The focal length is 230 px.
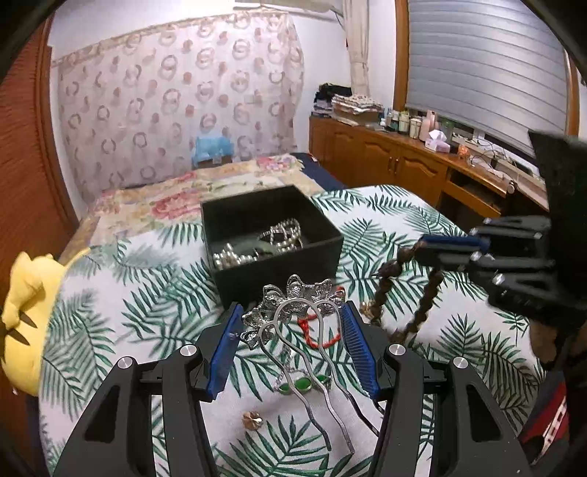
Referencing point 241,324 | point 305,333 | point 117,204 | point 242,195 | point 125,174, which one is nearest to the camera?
point 241,324

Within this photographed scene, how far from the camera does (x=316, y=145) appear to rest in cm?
208.1

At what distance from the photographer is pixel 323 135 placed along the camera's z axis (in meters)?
1.93

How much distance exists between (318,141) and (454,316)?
215.6 centimetres

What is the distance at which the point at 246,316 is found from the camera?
0.390 feet

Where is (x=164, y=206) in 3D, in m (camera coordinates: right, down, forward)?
(-0.638, -0.215, 0.975)

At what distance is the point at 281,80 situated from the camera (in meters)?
1.64

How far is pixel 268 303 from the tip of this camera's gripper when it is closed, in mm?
19

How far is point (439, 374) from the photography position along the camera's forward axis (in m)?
0.06

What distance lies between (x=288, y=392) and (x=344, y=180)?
1.91m

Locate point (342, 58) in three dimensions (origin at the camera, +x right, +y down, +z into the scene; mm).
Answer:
(508, -1975, 1671)

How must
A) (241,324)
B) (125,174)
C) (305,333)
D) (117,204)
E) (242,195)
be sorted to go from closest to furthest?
(241,324) < (305,333) < (242,195) < (117,204) < (125,174)

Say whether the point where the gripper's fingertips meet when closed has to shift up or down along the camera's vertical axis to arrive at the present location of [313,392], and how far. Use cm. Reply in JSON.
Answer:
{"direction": "down", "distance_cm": 7.9}

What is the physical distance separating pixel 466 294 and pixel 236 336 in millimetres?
282

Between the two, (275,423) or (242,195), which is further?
(242,195)

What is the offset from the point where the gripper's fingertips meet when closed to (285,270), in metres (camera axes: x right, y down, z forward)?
(-0.007, -0.015, 0.079)

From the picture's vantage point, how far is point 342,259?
274 mm

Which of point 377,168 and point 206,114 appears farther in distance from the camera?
point 206,114

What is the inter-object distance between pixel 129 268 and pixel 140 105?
191.3 centimetres

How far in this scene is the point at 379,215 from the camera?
0.36 metres

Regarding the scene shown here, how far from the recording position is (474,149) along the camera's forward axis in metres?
1.03

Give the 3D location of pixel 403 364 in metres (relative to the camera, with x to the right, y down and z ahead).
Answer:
(0.039, 0.040, 0.065)

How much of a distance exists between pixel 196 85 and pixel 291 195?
6.262ft

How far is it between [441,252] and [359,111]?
1686mm

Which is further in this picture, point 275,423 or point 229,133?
point 229,133

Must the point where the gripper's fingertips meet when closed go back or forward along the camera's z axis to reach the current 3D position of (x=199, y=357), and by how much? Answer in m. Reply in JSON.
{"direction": "back", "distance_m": 0.060}

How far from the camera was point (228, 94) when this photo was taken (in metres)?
1.58
